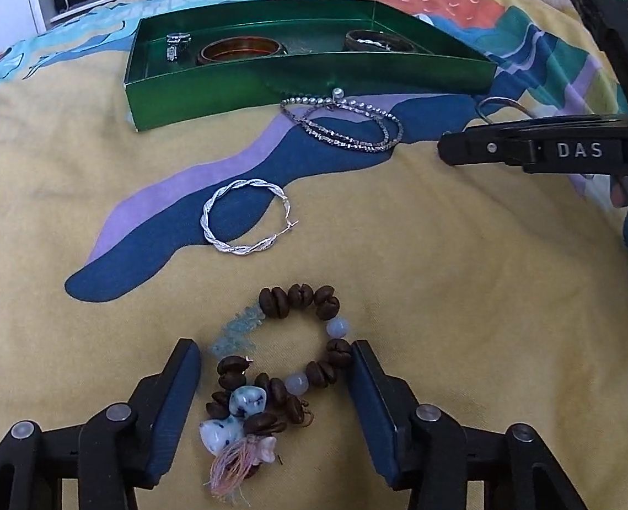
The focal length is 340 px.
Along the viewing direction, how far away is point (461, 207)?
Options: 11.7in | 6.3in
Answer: 6.3in
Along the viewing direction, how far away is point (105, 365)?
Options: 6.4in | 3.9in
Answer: 3.9in
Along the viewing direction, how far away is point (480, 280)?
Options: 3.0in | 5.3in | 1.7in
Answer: 5.3in
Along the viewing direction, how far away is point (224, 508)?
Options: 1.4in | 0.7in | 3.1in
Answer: 3.1in
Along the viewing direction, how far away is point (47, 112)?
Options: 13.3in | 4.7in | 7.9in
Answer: 7.9in
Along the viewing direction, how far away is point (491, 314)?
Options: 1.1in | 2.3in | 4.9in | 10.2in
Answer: 4.9in
